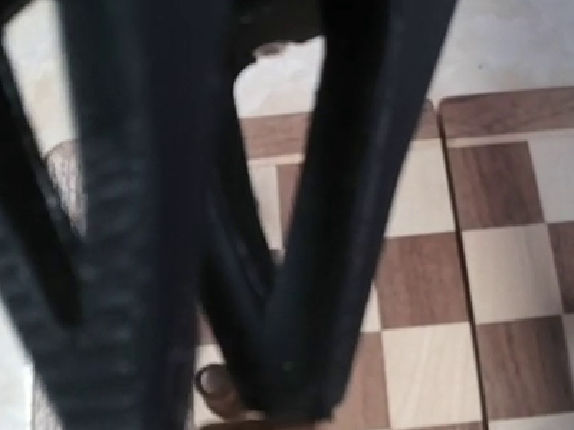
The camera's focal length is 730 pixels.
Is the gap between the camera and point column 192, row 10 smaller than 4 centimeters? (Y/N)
N
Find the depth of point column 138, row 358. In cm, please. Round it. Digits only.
7
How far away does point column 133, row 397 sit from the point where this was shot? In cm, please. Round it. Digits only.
7
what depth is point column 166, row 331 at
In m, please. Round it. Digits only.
0.07
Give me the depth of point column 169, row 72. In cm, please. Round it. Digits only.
6
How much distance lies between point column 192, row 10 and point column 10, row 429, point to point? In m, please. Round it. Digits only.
0.23
